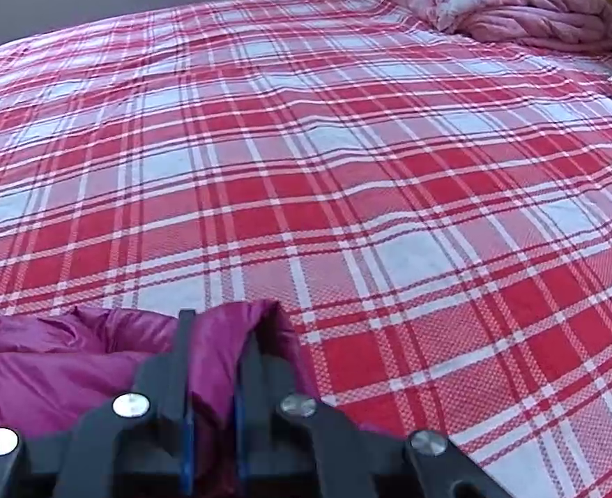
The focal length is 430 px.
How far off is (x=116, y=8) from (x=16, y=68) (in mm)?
1209

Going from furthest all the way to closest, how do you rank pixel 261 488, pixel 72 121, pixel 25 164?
pixel 72 121 > pixel 25 164 > pixel 261 488

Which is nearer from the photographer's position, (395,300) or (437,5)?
(395,300)

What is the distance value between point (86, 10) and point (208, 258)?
196.2 cm

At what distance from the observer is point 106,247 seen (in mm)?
293

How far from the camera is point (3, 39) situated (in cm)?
152.5

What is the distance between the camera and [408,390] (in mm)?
217

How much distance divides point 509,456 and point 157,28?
0.995 m

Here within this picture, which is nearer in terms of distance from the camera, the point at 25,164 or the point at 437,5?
the point at 25,164

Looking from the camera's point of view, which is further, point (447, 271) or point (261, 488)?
point (447, 271)

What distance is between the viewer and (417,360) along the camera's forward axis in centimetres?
23.1

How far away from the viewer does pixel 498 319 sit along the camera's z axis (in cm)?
25.0

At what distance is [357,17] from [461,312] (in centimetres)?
78.0

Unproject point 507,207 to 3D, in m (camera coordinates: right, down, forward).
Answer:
(0.172, -0.031, 0.332)

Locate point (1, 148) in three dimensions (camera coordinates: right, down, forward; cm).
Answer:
(-36.8, -12.0, 41.4)

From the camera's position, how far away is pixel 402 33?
28.72 inches

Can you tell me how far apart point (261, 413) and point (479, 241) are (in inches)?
10.22

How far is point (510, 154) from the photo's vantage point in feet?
1.308

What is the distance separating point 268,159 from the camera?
382mm

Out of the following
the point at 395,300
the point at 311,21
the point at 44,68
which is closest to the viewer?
the point at 395,300

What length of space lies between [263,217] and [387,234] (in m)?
0.093

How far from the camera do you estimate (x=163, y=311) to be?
0.251 metres

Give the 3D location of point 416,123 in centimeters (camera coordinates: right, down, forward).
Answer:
(12.4, -13.1, 44.0)
